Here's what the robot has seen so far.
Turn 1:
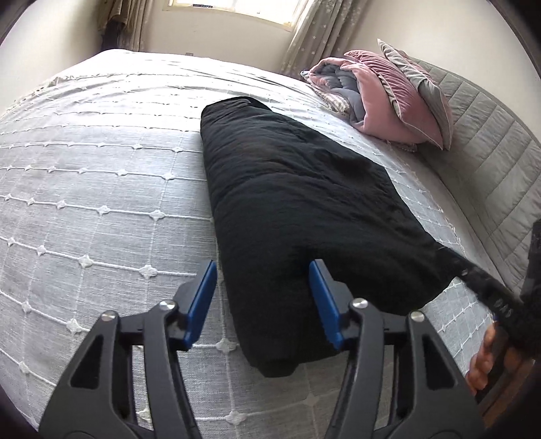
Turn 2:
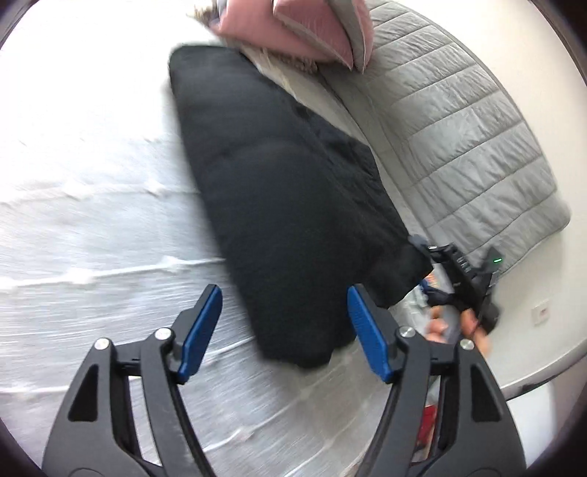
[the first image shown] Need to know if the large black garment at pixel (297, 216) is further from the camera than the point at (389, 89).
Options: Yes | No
No
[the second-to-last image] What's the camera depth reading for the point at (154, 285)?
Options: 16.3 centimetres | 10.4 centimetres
16.3 centimetres
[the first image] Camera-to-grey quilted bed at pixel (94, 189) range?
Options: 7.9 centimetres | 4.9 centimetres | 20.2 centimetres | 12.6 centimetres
20.2 centimetres
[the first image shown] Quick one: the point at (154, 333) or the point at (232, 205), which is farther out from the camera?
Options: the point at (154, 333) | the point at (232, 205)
the point at (232, 205)
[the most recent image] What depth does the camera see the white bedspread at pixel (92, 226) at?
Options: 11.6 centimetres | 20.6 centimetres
11.6 centimetres
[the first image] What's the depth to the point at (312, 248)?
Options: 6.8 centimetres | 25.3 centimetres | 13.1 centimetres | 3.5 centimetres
13.1 centimetres
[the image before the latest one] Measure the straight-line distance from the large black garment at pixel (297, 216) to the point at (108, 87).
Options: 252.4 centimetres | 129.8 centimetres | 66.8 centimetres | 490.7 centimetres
66.8 centimetres
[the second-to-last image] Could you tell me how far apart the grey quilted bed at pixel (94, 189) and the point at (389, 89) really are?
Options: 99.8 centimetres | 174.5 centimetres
99.8 centimetres
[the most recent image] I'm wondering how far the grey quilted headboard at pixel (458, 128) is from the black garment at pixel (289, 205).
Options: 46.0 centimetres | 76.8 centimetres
76.8 centimetres
